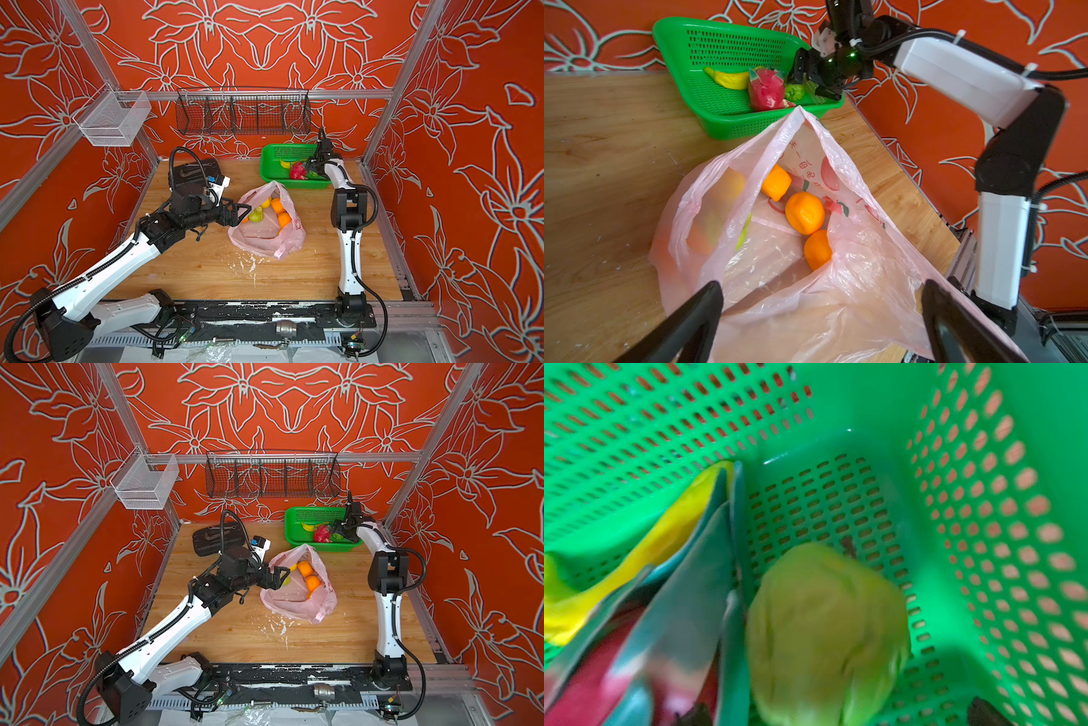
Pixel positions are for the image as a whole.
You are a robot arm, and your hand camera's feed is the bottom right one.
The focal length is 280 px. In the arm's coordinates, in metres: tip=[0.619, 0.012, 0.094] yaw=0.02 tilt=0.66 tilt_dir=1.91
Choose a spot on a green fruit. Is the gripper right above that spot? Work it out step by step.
Green fruit: at (826, 647)
Going straight down, the gripper lands at: (843, 707)
Error right in the image ≈ -0.006 m
Error up in the image ≈ 0.020 m
Image right, in the arm's axes = (cos(yaw), sin(yaw)) = (cos(0.02), sin(0.02)) = (1.000, 0.020)
Image up, in the arm's axes = (-sin(yaw), cos(yaw)) = (-0.020, 1.000)
Move = error right × image right + error up × image up = -0.006 × (1.000, 0.020) + 0.020 × (-0.020, 1.000) = (-0.006, 0.020) m
Target = tip + move = (0.619, 0.012) + (-0.006, 0.020) = (0.613, 0.032) m
Distance to move = √((-0.006)² + 0.020²) = 0.021 m
Lined up (within 0.02 m)? 0.021 ≥ 0.02, so no
